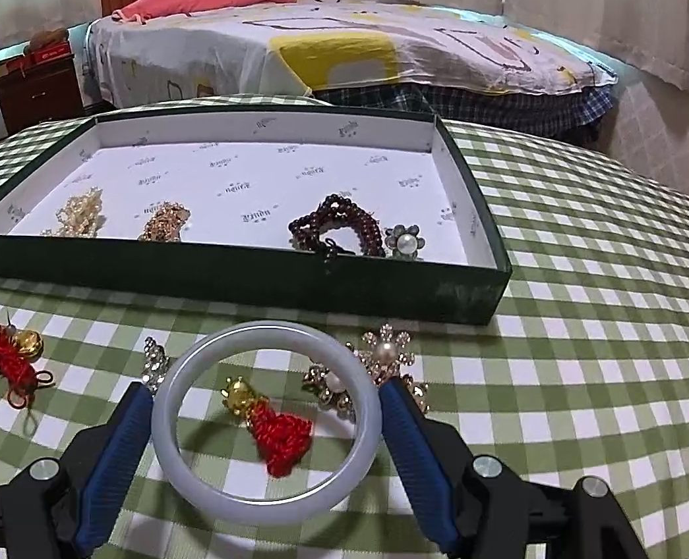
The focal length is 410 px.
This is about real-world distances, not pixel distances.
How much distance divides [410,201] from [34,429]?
0.255 metres

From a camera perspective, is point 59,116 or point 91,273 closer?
point 91,273

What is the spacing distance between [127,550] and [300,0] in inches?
99.76

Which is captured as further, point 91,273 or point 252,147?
point 252,147

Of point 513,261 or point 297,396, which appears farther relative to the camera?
point 513,261

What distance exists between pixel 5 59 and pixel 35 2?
0.389 meters

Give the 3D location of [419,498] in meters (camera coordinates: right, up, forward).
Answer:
(0.018, -0.046, 0.076)

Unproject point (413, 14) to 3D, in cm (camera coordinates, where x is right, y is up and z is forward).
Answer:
(30.3, 96.0, 124.0)

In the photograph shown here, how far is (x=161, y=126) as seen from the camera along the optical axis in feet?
1.076

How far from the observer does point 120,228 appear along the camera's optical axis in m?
0.229

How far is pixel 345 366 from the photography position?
0.402ft

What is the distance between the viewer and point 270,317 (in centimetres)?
18.4

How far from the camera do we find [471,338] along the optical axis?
0.184 metres

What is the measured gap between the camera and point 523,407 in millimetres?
156

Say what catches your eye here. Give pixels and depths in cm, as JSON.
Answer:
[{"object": "bed", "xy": [341, 45], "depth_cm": 51.8}]

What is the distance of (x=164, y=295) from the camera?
0.188 metres

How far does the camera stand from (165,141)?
0.336m

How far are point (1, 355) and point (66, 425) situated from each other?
0.169ft
